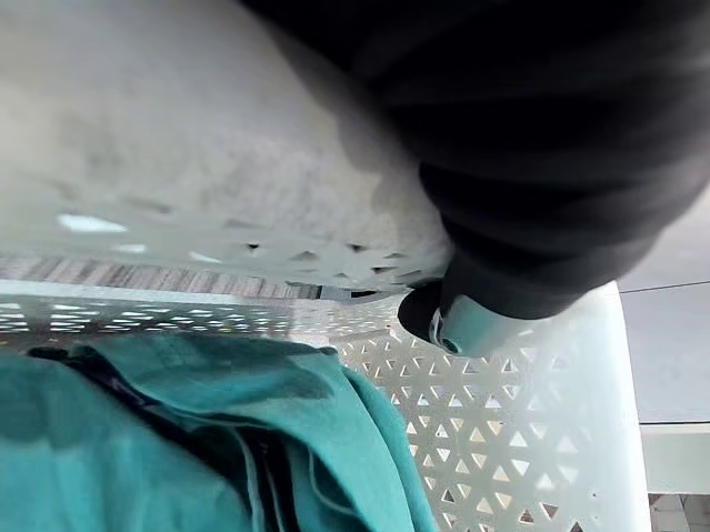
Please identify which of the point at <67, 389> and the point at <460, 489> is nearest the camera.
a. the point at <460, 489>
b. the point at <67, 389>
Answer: b
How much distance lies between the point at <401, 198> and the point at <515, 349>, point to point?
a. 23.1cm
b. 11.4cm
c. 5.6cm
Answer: b
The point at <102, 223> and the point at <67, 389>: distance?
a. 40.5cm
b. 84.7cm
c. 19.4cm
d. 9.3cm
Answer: d
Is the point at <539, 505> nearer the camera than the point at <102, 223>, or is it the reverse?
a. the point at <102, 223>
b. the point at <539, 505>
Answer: a
